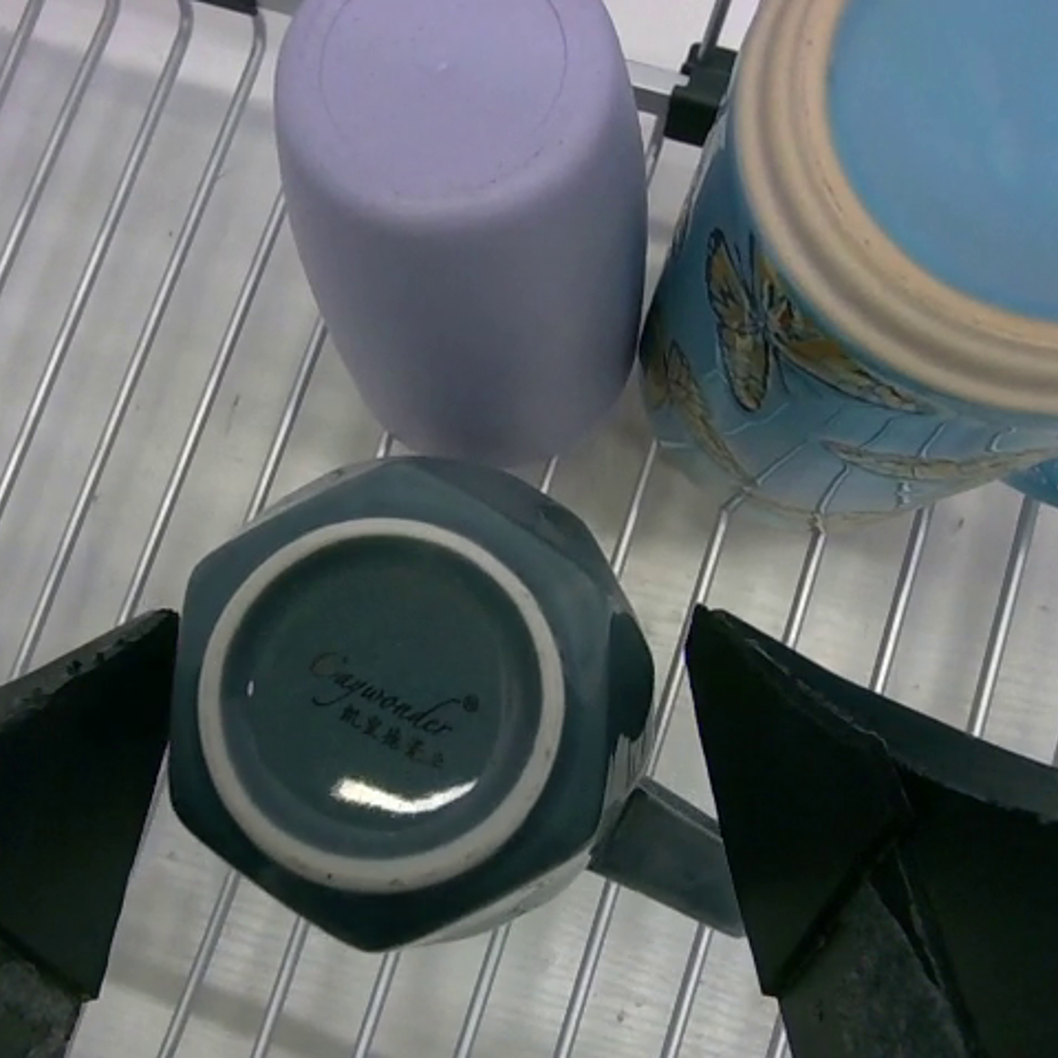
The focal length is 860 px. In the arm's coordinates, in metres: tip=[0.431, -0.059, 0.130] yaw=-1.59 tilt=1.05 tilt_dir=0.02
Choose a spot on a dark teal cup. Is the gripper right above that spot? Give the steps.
Dark teal cup: pixel (395, 728)
Going straight down, the gripper lands at: (427, 677)
Gap right in the image: about 0.000 m
Gap up in the image: about -0.008 m
Image right, in the arm's axes = (cos(yaw), sin(yaw)) = (cos(-1.59), sin(-1.59)) = (-0.019, -1.000)
Image up, in the arm's axes = (-sin(yaw), cos(yaw)) = (1.000, -0.019)
Move = gap right * image right + gap up * image up = 0.000 * (-0.019, -1.000) + (-0.008) * (1.000, -0.019) = (-0.008, 0.000) m
Goal = tip + move = (0.431, -0.059) + (-0.008, 0.000) = (0.423, -0.059) m
Length of the move = sqrt((-0.008)^2 + 0.000^2) = 0.008 m
Lined up (within 0.02 m)? 0.008 < 0.02, so yes
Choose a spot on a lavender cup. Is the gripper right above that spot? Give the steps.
Lavender cup: pixel (463, 210)
Going straight down, the gripper lands at: (427, 677)
Gap right in the image: about 0.008 m
Gap up in the image: about 0.064 m
Image right, in the arm's axes = (cos(yaw), sin(yaw)) = (cos(-1.59), sin(-1.59)) = (-0.019, -1.000)
Image up, in the arm's axes = (-sin(yaw), cos(yaw)) = (1.000, -0.019)
Move = gap right * image right + gap up * image up = 0.008 * (-0.019, -1.000) + 0.064 * (1.000, -0.019) = (0.064, -0.009) m
Goal = tip + move = (0.431, -0.059) + (0.064, -0.009) = (0.495, -0.068) m
Length of the move = sqrt(0.064^2 + (-0.009)^2) = 0.065 m
Lined up (within 0.02 m)? 0.065 >= 0.02, so no
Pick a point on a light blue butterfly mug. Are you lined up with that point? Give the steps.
Light blue butterfly mug: pixel (924, 243)
Going straight down, the gripper lands at: (427, 677)
Gap right in the image: about 0.067 m
Gap up in the image: about 0.051 m
Image right, in the arm's axes = (cos(yaw), sin(yaw)) = (cos(-1.59), sin(-1.59)) = (-0.019, -1.000)
Image up, in the arm's axes = (-sin(yaw), cos(yaw)) = (1.000, -0.019)
Move = gap right * image right + gap up * image up = 0.067 * (-0.019, -1.000) + 0.051 * (1.000, -0.019) = (0.050, -0.068) m
Goal = tip + move = (0.431, -0.059) + (0.050, -0.068) = (0.481, -0.127) m
Length of the move = sqrt(0.050^2 + (-0.068)^2) = 0.084 m
Lined up (within 0.02 m)? 0.084 >= 0.02, so no
